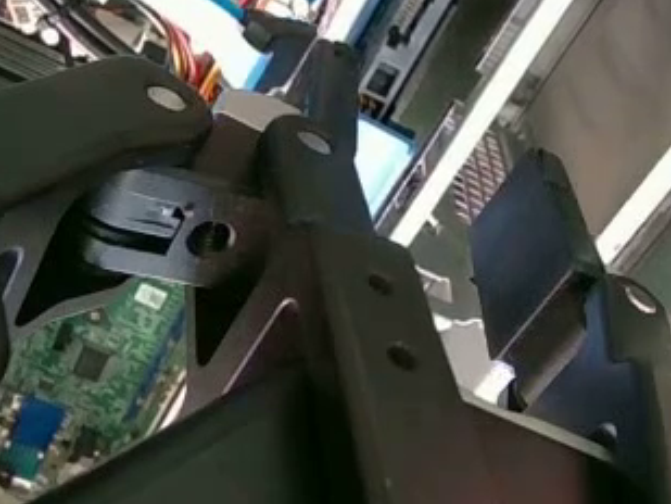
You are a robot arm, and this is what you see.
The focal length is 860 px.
Along the viewing direction, how far away is pixel (294, 489), in m?

Approximately 0.073m.

So is pixel (107, 124) further from the camera than 0.2m, would you say? Answer yes or no.

no

For this image, determine the depth of pixel (593, 18). Measure in m.

Its depth is about 0.326m.

Compute the norm of the vector from pixel (159, 498) to pixel (294, 489). Measure in m.

Somewhere around 0.012m.

Give the depth of pixel (391, 51) relative to the camera. Measure in m.

Somewhere near 0.193m.

Pixel (14, 263) is how far from the camera, in m?

0.089m or so.

